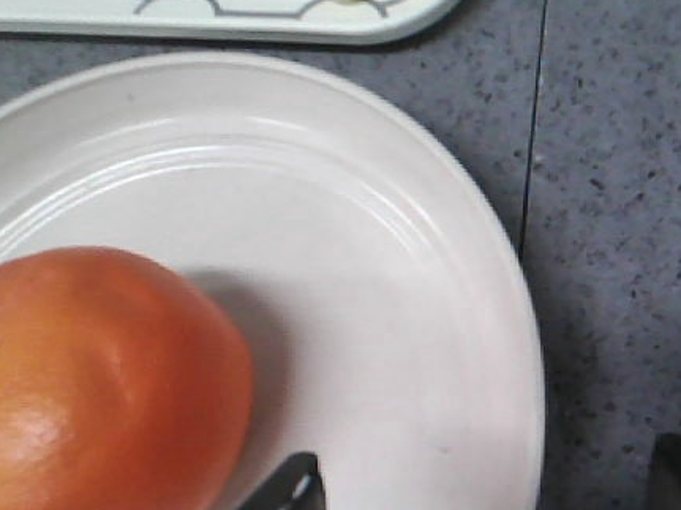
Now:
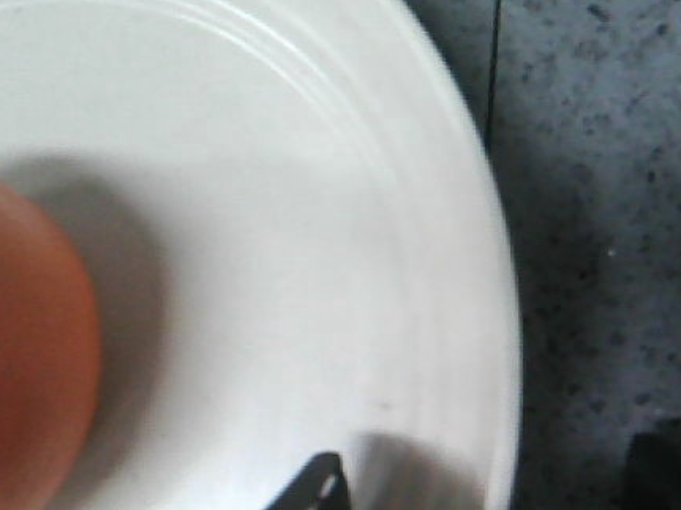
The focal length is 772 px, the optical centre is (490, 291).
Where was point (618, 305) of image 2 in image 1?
[610, 383]
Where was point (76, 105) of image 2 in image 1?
[229, 236]
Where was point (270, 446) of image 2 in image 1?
[361, 477]
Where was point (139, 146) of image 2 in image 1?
[273, 265]
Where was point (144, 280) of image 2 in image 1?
[272, 359]
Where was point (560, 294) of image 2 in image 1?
[569, 374]
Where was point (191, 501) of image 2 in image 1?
out of view
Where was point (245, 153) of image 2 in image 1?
[350, 272]
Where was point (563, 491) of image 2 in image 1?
out of view
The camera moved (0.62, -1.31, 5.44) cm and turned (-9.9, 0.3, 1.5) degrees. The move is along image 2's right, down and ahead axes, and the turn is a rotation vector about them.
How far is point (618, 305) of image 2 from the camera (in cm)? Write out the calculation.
Same point in image 1: (610, 383)
Lens distortion: small
With the camera's turn undone = (610, 383) rotated by (9.9, -0.3, -1.5) degrees = (606, 246)
Disparity in y = 246 - 305 = -59 px
Pixels from centre = 246 - 291 = -45 px
Depth = (focal length × move down - pixels from centre × move ahead) / disparity = (772 × (-1.31) - (-45) × 5.44) / (-59) = (-1011.32 - (-244.8)) / (-59) = -766.52 / (-59) = 13.0 cm
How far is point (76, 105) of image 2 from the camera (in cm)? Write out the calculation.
Same point in image 1: (229, 236)
Lens distortion: small
With the camera's turn undone = (229, 236) rotated by (9.9, -0.3, -1.5) degrees = (214, 106)
Disparity in x = 214 - 76 = 138 px
Pixels from centre = 214 - 490 = -276 px
Depth = (focal length × move right - pixels from centre × move ahead) / disparity = (772 × 0.62 - (-276) × 5.44) / 138 = (478.64 - (-1501.44)) / 138 = 1980.08 / 138 = 14.3 cm
